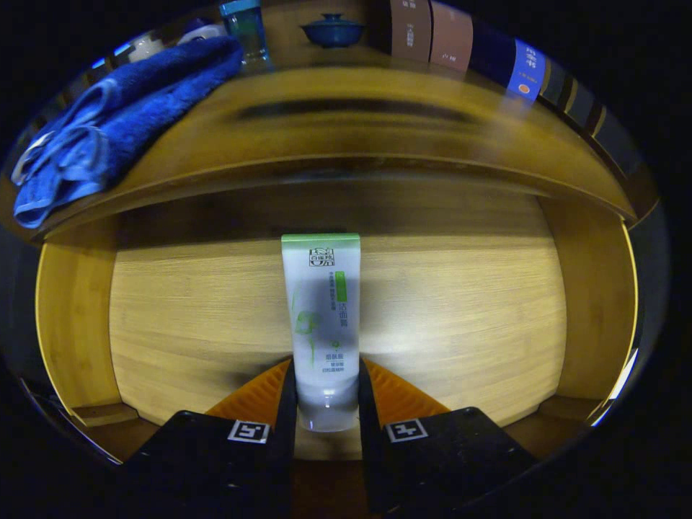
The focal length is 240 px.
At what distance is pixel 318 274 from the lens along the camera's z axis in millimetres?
123

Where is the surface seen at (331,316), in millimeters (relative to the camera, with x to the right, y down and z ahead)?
(-7, 35, 124)

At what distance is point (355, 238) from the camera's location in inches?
4.90

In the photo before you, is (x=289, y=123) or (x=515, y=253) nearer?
(x=289, y=123)

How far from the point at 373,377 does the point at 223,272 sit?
0.467 feet

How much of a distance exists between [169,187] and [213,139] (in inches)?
1.00

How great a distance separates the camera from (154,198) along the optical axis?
62 millimetres

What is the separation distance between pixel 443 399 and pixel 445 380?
20mm

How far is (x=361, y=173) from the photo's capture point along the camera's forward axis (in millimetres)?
66

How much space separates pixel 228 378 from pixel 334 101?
21.1 cm

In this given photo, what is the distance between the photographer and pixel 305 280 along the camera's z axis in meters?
0.123

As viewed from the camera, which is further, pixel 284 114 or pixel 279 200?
pixel 279 200

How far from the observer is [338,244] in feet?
0.406

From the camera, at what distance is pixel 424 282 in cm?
17.1

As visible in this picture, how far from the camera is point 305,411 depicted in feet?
0.374

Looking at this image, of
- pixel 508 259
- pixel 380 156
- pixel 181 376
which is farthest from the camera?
pixel 508 259

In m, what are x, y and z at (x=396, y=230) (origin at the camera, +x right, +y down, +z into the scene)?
(0.040, -0.027, 0.184)

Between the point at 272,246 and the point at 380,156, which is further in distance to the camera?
the point at 272,246

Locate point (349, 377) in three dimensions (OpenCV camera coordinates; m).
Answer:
(0.003, 0.078, 0.121)

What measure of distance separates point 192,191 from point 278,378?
0.118m

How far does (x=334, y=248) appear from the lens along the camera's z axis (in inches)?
4.87

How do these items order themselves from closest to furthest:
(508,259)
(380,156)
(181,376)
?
(380,156) < (181,376) < (508,259)

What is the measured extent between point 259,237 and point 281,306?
6.6 cm
